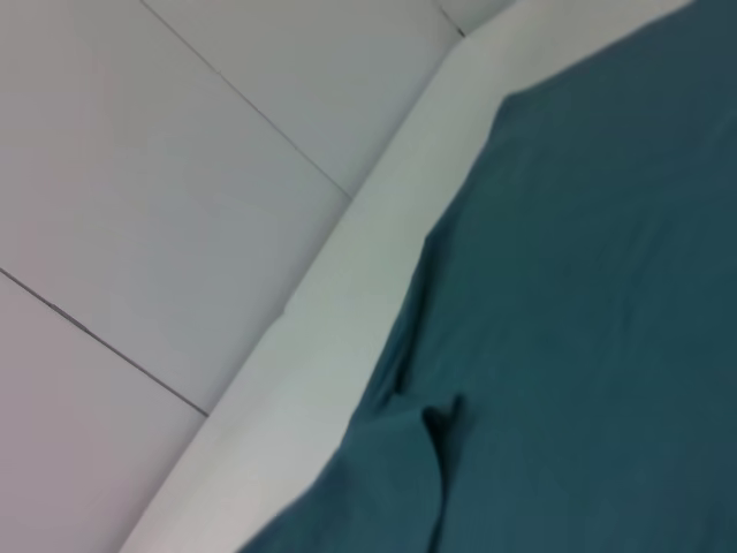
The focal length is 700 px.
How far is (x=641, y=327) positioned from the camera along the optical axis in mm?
384

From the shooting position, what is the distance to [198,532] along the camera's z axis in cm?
67.0

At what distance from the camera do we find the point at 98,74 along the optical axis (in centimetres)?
86.3

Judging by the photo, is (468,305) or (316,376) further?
(316,376)

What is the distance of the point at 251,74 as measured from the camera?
98.1cm

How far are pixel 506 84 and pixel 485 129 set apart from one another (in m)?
0.086

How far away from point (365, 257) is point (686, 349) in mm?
508

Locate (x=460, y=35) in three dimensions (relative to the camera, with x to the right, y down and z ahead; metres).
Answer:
(0.143, -0.412, 1.185)

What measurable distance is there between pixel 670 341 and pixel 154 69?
0.758m

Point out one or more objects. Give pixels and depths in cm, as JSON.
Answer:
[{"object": "shirt", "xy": [599, 289], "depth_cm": 43.6}, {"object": "grey tiled floor", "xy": [149, 172], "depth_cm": 88.9}]

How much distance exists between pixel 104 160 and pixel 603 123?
58.8cm

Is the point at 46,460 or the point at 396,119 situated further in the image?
the point at 396,119

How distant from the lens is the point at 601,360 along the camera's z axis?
1.283ft

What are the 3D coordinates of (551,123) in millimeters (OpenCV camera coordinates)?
(167, -148, 666)

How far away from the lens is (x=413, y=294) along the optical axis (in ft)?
2.010

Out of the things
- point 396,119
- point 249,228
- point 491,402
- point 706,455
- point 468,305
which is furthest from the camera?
point 396,119

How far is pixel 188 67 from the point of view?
0.930 metres

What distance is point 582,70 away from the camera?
696 millimetres
